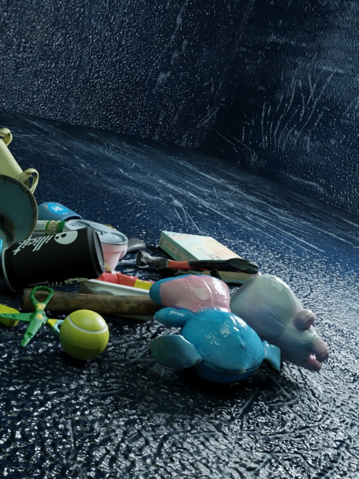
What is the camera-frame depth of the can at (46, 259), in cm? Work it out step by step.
Edges: (1, 270), (102, 251)
Physical span across the line of sight ≈ 15.9 cm
Span in the image = √((102 − 1)² + (270 − 251)²) = 103 px
Focal length ≈ 610 px
Depth = focal length × physical span ÷ span in the image = 610 × 15.9 ÷ 103 = 94.2 cm
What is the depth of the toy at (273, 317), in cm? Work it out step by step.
Edges: (244, 282), (325, 360)
Physical span across the line of sight ≈ 17.8 cm
Span in the image = √((325 − 244)² + (360 − 282)²) = 112 px
Depth = focal length × physical span ÷ span in the image = 610 × 17.8 ÷ 112 = 96.9 cm
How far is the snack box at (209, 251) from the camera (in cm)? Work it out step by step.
Edges: (160, 234), (251, 275)
Physical span across the line of sight ≈ 22.4 cm
Span in the image = √((251 − 160)² + (275 − 234)²) = 100 px
Depth = focal length × physical span ÷ span in the image = 610 × 22.4 ÷ 100 = 136.6 cm
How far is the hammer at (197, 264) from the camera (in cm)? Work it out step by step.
Edges: (136, 259), (258, 267)
Physical span across the line of sight ≈ 22.2 cm
Span in the image = √((258 − 136)² + (267 − 259)²) = 122 px
Depth = focal length × physical span ÷ span in the image = 610 × 22.2 ÷ 122 = 111.0 cm
